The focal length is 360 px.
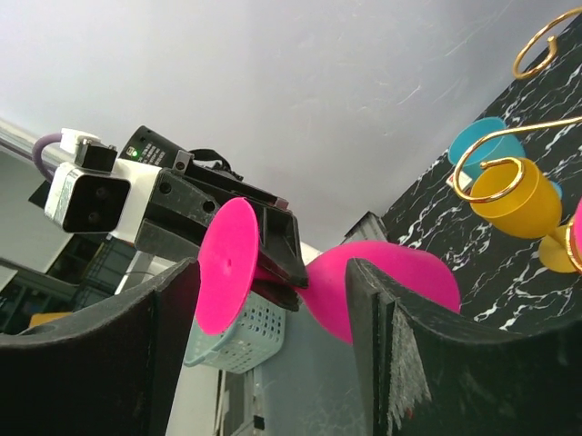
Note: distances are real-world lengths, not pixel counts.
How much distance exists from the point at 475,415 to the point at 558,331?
2.5cm

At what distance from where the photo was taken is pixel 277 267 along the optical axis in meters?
0.200

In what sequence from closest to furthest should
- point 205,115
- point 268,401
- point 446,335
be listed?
point 446,335 → point 205,115 → point 268,401

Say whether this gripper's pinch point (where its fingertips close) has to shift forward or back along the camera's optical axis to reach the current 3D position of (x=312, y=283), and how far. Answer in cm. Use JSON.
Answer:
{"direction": "forward", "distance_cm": 7.4}

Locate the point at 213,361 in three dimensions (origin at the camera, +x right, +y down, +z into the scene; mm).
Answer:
(-211, 379, 960)

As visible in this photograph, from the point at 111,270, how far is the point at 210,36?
251.7cm

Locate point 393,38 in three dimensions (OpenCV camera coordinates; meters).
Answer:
(0.202, -0.364, 0.705)

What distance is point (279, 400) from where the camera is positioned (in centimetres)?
85.2

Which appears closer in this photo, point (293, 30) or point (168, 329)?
point (168, 329)

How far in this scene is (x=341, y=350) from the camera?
76.2 cm

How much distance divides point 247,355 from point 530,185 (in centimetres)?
77.6

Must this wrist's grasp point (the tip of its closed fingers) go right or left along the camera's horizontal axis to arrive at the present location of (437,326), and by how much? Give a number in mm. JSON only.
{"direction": "right", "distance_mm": 38}

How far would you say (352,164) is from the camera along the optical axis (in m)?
0.847

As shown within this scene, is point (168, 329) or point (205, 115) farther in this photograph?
point (205, 115)

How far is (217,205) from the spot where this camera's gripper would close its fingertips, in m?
0.095

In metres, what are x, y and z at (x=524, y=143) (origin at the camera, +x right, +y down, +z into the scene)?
(0.419, -0.141, 0.638)

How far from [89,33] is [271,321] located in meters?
0.753

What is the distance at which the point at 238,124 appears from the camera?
0.773m

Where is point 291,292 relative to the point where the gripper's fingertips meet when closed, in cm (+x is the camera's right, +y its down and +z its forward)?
(0.8, 2.5, 6.2)

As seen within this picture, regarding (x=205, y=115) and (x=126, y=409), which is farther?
(x=205, y=115)

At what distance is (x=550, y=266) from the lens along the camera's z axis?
1.622 ft

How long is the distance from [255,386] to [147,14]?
0.903m

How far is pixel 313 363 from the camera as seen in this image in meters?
0.817

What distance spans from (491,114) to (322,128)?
0.354 m

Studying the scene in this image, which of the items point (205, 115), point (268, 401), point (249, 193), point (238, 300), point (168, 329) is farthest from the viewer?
point (268, 401)

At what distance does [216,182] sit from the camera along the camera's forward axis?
0.886 ft

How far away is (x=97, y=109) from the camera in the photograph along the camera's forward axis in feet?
2.392
